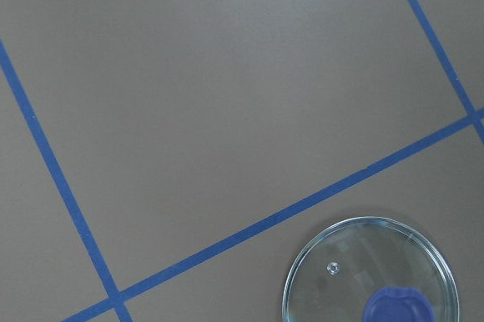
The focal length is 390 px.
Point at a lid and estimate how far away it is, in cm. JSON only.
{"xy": [371, 308], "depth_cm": 34.8}
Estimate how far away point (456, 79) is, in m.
0.407
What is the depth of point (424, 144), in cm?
39.7
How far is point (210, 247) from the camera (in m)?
0.367
